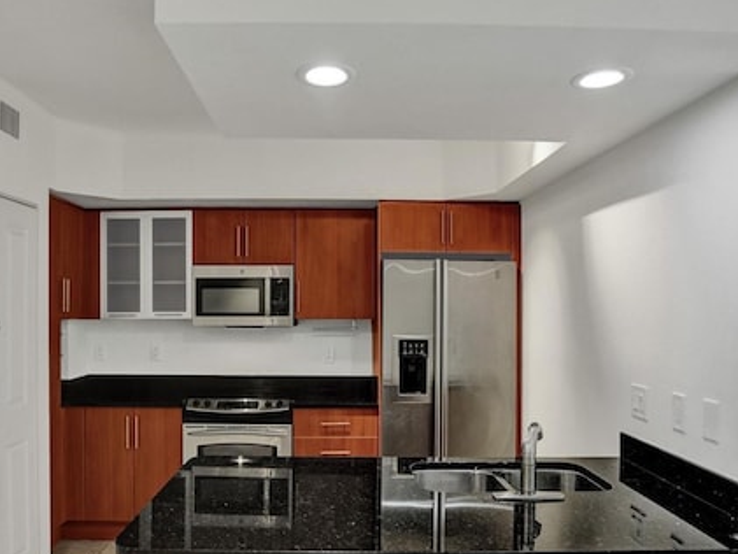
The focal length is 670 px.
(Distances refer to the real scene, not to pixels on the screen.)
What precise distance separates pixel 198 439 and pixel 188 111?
6.26 feet

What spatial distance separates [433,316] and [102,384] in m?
2.29

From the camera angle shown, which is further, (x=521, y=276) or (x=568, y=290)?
(x=521, y=276)

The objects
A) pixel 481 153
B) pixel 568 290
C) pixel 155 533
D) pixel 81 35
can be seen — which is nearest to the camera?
pixel 155 533

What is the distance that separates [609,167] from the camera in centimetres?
281

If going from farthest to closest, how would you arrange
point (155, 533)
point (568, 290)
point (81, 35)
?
1. point (568, 290)
2. point (81, 35)
3. point (155, 533)

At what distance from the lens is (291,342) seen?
466 centimetres

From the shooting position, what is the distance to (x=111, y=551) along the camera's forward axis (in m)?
3.88

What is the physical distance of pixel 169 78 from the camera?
313 centimetres

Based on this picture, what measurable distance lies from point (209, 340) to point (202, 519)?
2994 mm

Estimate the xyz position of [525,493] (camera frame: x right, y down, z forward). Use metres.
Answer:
(0.48, 0.67, 2.07)

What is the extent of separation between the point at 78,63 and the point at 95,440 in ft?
7.33

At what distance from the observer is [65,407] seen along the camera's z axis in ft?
13.1

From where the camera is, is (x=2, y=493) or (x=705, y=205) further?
(x=2, y=493)

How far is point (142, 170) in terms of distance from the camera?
4.11 m

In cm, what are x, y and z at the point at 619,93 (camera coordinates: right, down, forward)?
(73, -53, 206)

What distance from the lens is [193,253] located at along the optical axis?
429 cm

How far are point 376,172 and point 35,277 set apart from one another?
2020 mm

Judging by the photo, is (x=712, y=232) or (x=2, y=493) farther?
(x=2, y=493)

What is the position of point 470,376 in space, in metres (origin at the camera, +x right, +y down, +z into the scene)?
(0.59, 0.58, 3.94)

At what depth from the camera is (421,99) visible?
2.06 meters

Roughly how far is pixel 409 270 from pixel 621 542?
8.24 ft

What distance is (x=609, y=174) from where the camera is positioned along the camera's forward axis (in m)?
2.81
